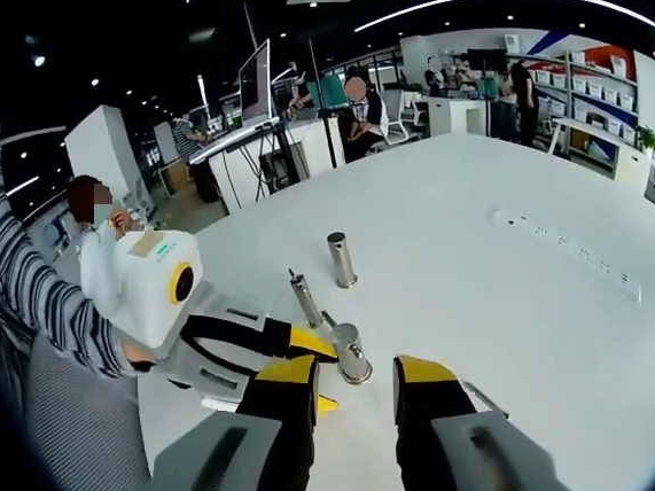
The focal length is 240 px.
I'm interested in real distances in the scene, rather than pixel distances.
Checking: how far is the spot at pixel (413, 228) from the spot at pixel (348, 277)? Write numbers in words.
six inches
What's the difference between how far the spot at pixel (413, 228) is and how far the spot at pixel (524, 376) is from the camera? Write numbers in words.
eight inches
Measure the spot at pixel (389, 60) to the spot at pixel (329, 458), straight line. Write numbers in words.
two hundred thirty-four inches
